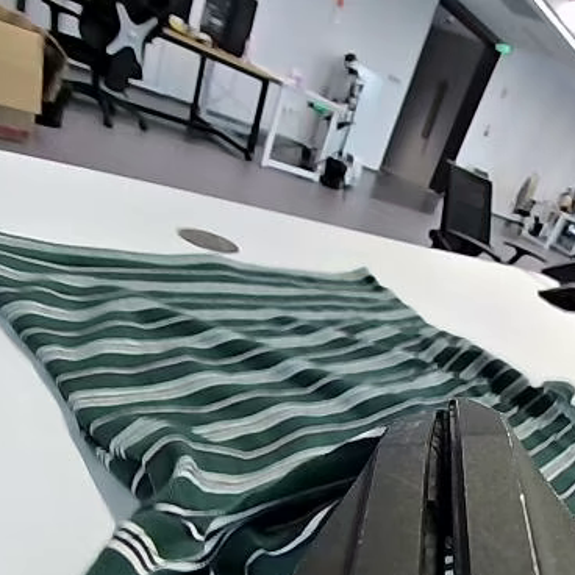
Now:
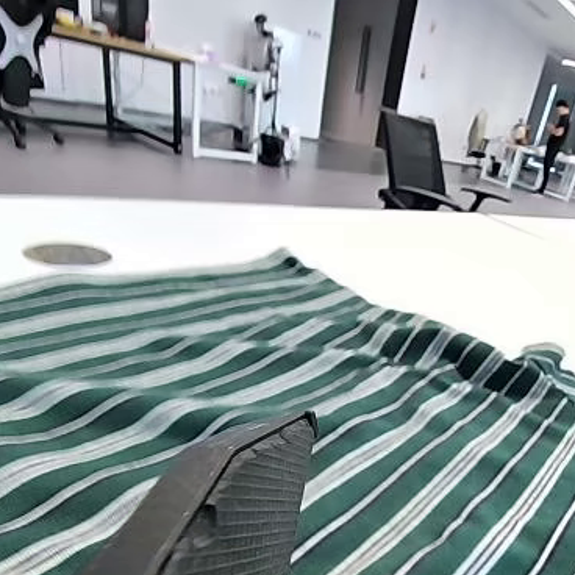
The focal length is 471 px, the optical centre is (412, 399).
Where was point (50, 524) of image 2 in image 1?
[224, 414]
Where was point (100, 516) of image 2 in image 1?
[254, 418]
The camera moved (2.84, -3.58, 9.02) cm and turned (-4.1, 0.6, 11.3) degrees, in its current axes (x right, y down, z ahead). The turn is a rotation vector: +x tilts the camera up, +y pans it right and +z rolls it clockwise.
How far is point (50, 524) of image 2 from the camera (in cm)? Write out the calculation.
Match in image 1: (224, 414)
Lens distortion: small
With the camera's turn undone = (224, 414) rotated by (4.1, -0.6, -11.3) degrees = (222, 418)
Parallax in x = 222 - 50 = 172 px
Pixels from centre = 222 - 412 = -190 px
Depth = (focal length · move right - pixels from centre · move ahead) / parallax = (471 · 2.84 - (-190) · 9.02) / 172 = (1337.64 - (-1713.8)) / 172 = 3051.44 / 172 = 17.7 cm
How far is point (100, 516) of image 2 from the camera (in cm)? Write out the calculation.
Match in image 1: (254, 418)
Lens distortion: small
With the camera's turn undone = (254, 418) rotated by (4.1, -0.6, -11.3) degrees = (252, 416)
Parallax in x = 252 - 100 = 152 px
Pixels from centre = 252 - 412 = -160 px
Depth = (focal length · move right - pixels from centre · move ahead) / parallax = (471 · 2.84 - (-160) · 9.02) / 152 = (1337.64 - (-1443.2)) / 152 = 2780.84 / 152 = 18.3 cm
